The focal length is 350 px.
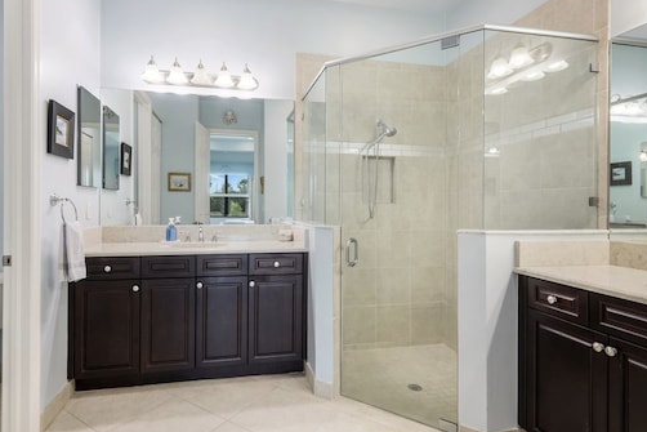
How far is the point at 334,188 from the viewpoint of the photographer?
103 inches

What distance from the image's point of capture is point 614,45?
1.97 meters

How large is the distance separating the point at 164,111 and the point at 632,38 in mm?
3049

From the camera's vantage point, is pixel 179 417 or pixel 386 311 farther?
pixel 386 311

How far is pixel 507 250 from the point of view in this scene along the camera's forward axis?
1.87 meters

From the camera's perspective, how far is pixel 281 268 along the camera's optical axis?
2516 millimetres

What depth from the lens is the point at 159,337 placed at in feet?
7.56

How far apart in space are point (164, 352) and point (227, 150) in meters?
1.62

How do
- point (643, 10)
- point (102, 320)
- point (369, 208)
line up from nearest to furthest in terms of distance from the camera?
point (643, 10) → point (102, 320) → point (369, 208)

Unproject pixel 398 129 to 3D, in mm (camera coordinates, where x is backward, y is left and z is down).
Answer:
(-2904, -605, -711)

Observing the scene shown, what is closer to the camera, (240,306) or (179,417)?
(179,417)

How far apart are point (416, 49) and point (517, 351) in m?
1.89

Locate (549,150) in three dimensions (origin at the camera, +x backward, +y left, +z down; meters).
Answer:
(-2.28, -1.40, -0.42)

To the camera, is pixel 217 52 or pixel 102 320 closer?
pixel 102 320

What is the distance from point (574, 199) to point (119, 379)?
10.0 feet

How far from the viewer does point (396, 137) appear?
2903mm

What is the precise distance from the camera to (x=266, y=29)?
9.71 ft

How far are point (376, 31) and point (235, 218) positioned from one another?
213cm

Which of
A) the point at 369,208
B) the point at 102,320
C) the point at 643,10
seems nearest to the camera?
the point at 643,10

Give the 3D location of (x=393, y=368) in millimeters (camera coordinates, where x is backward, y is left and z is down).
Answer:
(-2691, -507, 1115)

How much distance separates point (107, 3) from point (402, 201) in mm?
2835

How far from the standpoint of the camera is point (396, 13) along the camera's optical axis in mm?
3249

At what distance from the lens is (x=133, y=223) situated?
276 cm
